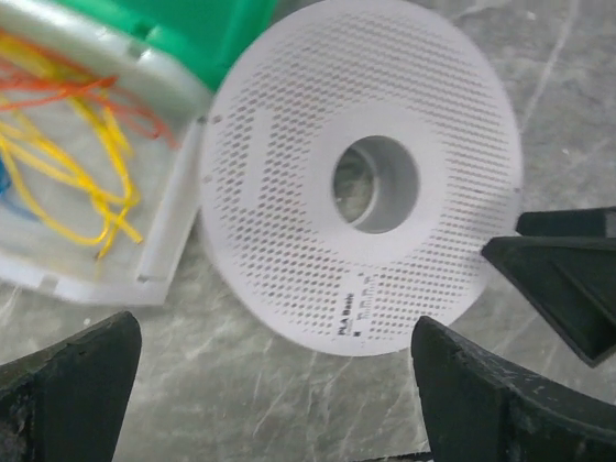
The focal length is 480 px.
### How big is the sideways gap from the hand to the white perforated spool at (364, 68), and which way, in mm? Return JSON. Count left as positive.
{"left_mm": -43}

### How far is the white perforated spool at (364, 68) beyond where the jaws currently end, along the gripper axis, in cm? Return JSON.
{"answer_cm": 16.3}

